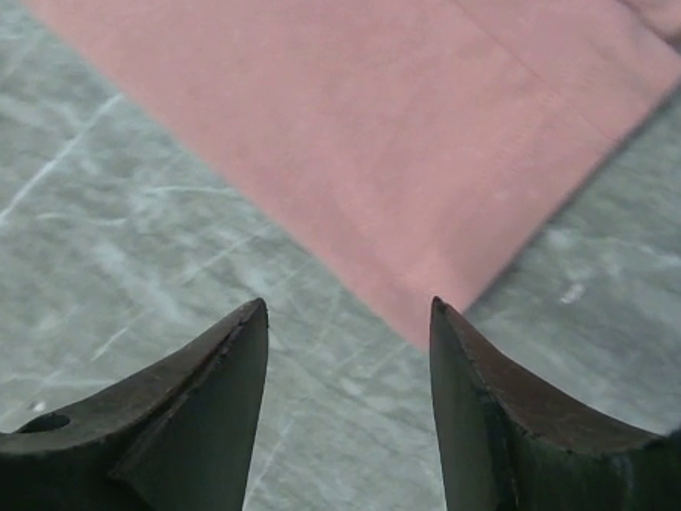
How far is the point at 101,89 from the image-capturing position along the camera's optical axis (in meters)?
0.242

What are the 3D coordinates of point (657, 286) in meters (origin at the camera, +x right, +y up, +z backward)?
(0.106, -0.010, -0.196)

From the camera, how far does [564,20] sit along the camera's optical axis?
0.167 m

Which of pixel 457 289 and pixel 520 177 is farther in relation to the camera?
pixel 457 289

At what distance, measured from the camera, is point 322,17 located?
199 mm

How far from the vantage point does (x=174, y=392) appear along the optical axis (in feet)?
0.298

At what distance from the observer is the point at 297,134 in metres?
0.216

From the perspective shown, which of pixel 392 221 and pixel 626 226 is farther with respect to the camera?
pixel 392 221

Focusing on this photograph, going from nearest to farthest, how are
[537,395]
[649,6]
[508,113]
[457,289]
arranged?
1. [537,395]
2. [649,6]
3. [508,113]
4. [457,289]

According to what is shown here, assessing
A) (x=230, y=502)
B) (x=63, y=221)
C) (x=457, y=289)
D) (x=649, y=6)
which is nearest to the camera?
(x=230, y=502)

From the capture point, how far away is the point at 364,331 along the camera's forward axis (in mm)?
237

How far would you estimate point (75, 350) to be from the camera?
0.290m

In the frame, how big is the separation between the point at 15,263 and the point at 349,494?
187 millimetres

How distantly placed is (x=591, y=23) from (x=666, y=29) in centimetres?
2.4

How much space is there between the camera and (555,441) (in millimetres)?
65

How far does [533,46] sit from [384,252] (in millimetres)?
87

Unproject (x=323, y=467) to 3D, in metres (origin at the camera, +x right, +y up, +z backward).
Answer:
(-0.007, -0.092, -0.263)

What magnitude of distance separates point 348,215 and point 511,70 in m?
0.076

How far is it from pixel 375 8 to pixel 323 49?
0.022 metres

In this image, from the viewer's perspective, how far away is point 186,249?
25.2 centimetres

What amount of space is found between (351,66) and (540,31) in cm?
6.3

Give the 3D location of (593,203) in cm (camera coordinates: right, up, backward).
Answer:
(8.4, 1.7, -19.5)
